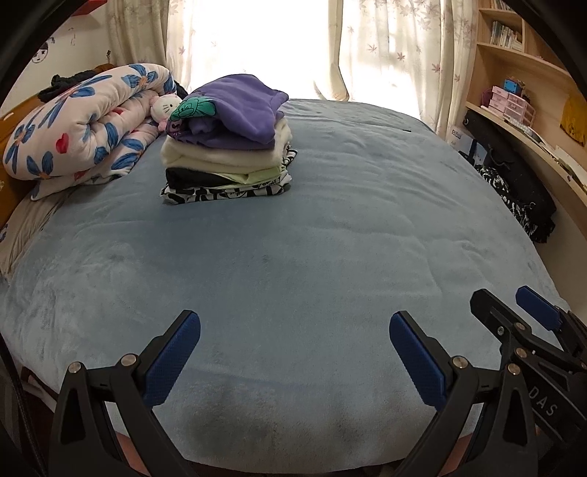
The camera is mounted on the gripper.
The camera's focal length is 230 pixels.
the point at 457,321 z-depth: 236 millimetres
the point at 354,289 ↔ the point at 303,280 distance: 66 millimetres
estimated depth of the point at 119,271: 288 millimetres
